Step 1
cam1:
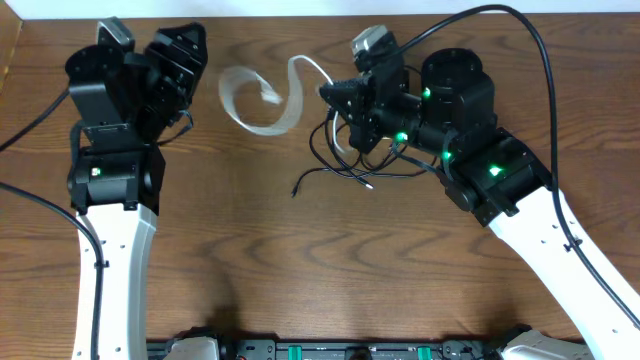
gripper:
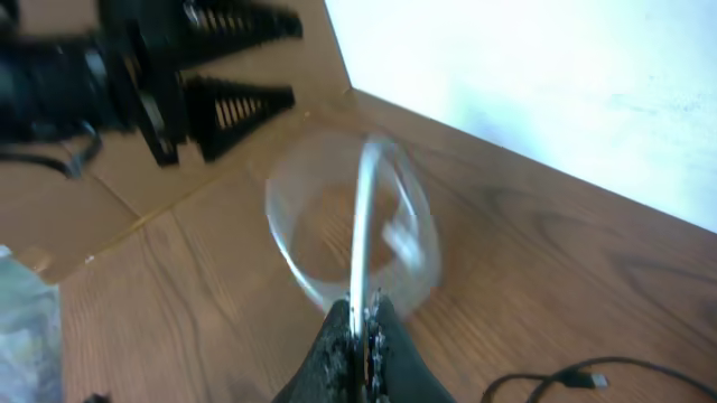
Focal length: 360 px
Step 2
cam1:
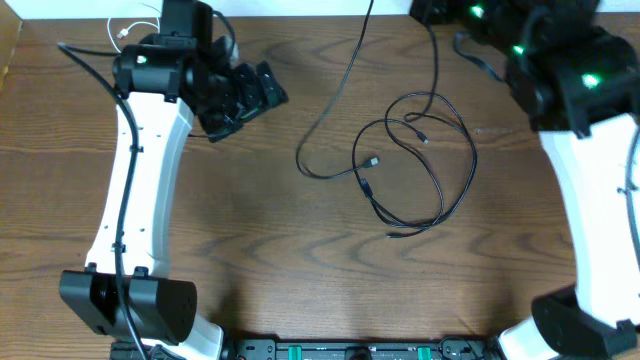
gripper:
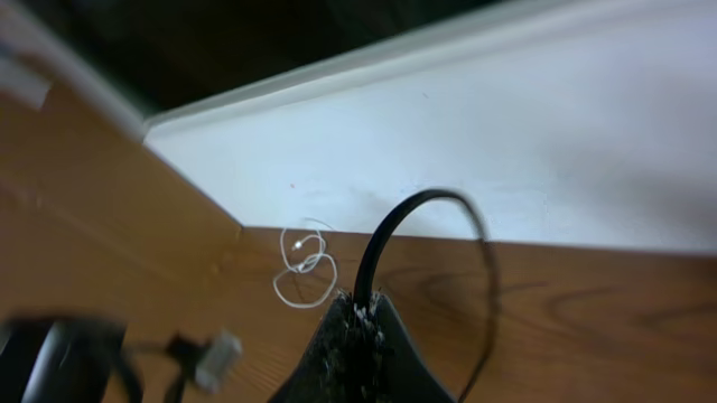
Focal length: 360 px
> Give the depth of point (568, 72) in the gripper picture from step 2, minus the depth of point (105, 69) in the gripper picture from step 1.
7 in.
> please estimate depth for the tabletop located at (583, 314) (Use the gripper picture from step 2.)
19 in.
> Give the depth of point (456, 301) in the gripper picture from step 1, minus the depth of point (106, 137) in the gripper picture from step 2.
-12 in.
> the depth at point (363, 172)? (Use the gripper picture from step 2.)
24 in.
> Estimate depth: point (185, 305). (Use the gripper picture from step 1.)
24 in.
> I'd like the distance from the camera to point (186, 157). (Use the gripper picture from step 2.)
33 in.
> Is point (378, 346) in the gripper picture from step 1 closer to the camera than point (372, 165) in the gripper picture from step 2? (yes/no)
Yes.
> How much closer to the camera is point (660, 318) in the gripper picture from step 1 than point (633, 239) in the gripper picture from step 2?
4 in.
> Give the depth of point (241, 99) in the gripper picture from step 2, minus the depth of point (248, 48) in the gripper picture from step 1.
17 in.
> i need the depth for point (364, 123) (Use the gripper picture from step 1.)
33 in.
